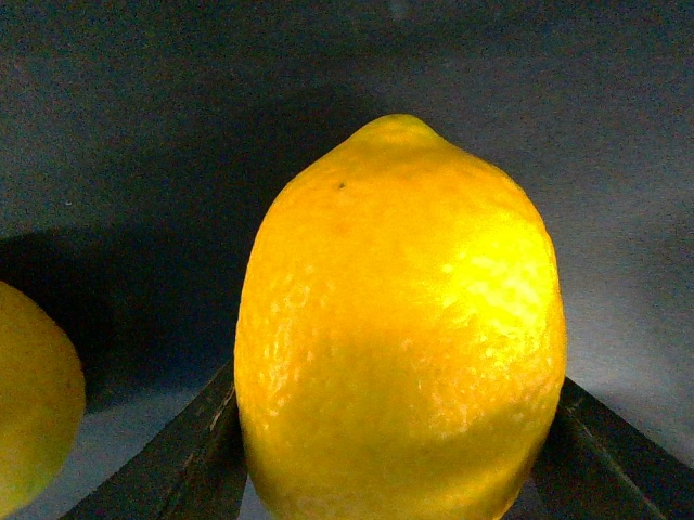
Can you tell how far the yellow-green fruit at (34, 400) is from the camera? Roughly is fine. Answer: around 95 mm
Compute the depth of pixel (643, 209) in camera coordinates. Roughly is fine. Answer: around 126 mm
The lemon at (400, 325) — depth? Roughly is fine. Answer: around 61 mm
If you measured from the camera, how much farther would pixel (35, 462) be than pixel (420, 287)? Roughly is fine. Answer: around 35 mm
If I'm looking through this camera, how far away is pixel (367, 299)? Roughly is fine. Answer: around 61 mm
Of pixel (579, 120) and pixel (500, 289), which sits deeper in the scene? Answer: pixel (579, 120)
